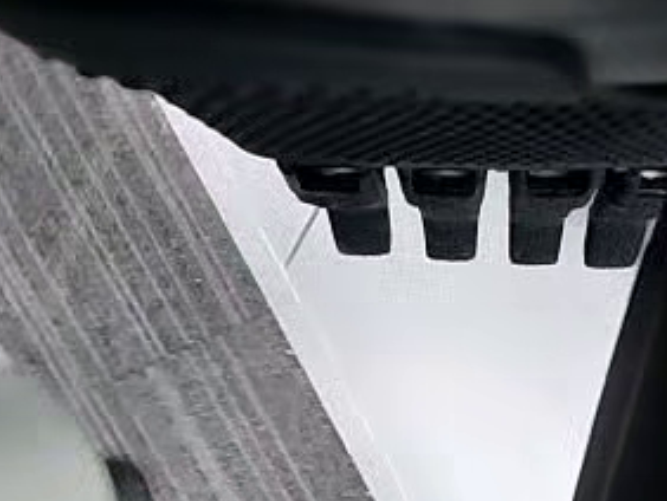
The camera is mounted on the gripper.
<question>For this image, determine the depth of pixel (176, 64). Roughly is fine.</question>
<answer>Maybe 6 cm.</answer>
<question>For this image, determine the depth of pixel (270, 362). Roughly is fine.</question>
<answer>Maybe 62 cm.</answer>
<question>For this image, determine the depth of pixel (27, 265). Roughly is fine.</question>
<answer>Maybe 60 cm.</answer>
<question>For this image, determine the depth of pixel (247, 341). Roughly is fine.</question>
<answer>Maybe 62 cm.</answer>
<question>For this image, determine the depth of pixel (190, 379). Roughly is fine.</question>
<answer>Maybe 60 cm.</answer>
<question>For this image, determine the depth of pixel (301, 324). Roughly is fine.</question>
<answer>Maybe 57 cm.</answer>
